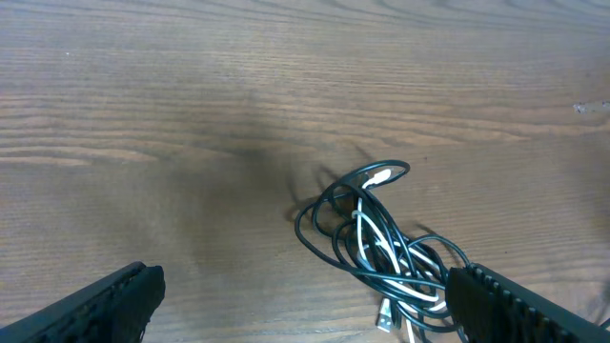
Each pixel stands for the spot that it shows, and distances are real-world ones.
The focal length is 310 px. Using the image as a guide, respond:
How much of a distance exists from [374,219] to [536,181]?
0.854 feet

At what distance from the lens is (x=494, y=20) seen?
48.6 centimetres

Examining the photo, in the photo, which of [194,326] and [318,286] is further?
[318,286]

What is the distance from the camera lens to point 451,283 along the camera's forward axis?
92 mm

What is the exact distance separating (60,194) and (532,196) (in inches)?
19.60

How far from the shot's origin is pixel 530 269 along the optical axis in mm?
327

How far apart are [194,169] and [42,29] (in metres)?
0.243

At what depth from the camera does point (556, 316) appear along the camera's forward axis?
6.2 cm

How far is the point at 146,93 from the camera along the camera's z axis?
33.1cm

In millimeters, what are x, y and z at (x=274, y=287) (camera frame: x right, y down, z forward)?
(-30, 103, 277)

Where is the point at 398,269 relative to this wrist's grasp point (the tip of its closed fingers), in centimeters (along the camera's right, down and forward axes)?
(6.9, 3.8, 13.3)

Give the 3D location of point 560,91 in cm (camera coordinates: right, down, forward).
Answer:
(37.0, -11.7, 44.7)

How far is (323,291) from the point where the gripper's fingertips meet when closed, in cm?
20.2

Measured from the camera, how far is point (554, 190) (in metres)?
0.373

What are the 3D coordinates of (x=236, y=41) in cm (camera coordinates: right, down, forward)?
(-8.7, -16.1, 38.0)

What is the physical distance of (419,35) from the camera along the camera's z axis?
44.2 cm

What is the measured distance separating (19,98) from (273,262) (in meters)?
0.300

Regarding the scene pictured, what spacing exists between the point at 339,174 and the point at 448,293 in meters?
0.241

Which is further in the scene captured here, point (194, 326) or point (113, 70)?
point (113, 70)

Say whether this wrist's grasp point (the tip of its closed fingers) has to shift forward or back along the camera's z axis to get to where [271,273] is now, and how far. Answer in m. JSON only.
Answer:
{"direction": "forward", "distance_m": 0.186}

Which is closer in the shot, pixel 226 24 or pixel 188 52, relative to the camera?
pixel 188 52

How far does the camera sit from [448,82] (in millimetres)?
415

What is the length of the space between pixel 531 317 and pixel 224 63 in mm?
369

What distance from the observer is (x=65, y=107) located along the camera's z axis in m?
0.310

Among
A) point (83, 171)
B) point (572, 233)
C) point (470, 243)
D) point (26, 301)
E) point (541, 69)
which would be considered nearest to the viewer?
point (26, 301)

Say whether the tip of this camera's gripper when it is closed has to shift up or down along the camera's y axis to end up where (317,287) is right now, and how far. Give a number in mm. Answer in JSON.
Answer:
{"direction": "down", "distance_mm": 72}

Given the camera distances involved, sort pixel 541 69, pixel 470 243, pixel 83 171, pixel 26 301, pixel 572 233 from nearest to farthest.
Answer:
pixel 26 301, pixel 83 171, pixel 470 243, pixel 572 233, pixel 541 69
